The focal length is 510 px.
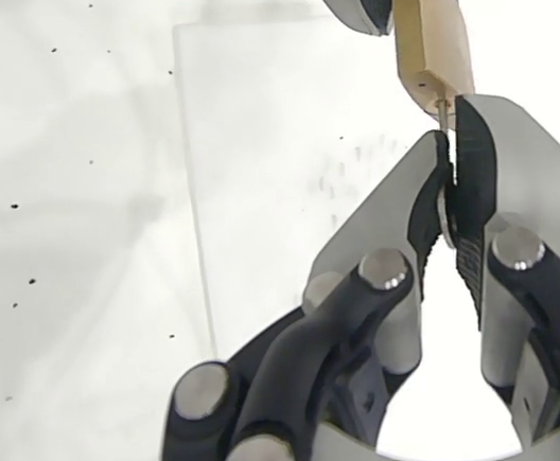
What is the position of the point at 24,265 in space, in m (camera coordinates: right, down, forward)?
(-0.101, 0.013, 0.244)

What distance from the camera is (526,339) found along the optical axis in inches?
3.15

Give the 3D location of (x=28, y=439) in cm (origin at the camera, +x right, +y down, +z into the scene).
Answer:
(-11.4, 9.6, 28.9)

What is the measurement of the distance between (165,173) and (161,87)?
0.126 feet

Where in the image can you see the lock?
[430, 34]

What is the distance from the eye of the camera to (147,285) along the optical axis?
0.27 meters

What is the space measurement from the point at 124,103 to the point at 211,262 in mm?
86

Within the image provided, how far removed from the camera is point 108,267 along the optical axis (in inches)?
10.09

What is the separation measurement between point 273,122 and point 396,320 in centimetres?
16.9

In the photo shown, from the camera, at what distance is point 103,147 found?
0.750ft

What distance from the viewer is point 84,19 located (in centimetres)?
20.1

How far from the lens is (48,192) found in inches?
9.10

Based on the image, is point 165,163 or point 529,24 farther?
point 529,24

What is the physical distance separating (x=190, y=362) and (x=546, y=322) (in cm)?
24.1

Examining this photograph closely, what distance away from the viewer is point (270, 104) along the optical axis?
238 millimetres

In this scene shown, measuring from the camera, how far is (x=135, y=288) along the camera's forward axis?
266 millimetres
